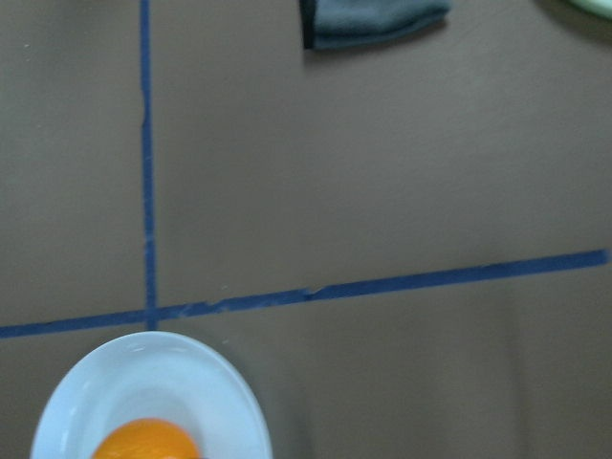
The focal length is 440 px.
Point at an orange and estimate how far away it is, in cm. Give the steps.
Pixel: (146, 443)
Opposite edges: (105, 438), (192, 438)
Size in the image = 192 - 105 = 87 px
True size ≈ 6.5 cm
Distance = focal length * true size / size in the image = 440 * 6.5 / 87 = 32.9 cm
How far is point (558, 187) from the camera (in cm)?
30.4
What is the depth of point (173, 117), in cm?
38.4
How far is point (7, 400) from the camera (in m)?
0.369
